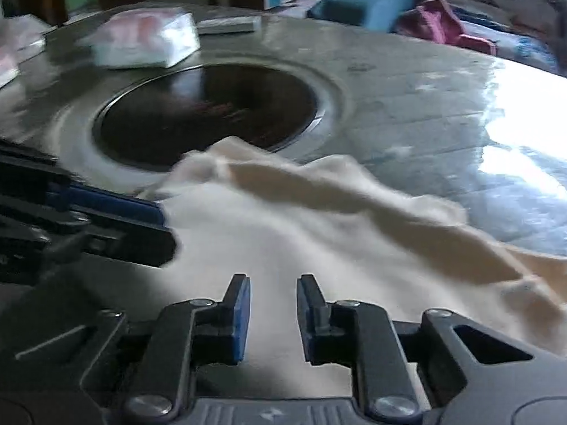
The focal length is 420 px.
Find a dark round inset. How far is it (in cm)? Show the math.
Pixel: (179, 112)
Edge pixels: (94, 135), (315, 94)
Apparent span = sqrt((315 - 94)^2 + (135 - 94)^2) = 225 px
Physical span: about 23.6 cm
Distance from the camera = focal length * physical span / apparent span = 420 * 23.6 / 225 = 44.1 cm
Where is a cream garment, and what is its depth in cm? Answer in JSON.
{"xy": [248, 211], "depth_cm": 25.5}
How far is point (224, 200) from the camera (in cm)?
26.4
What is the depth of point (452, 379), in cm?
6.5
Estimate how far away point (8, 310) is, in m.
0.217
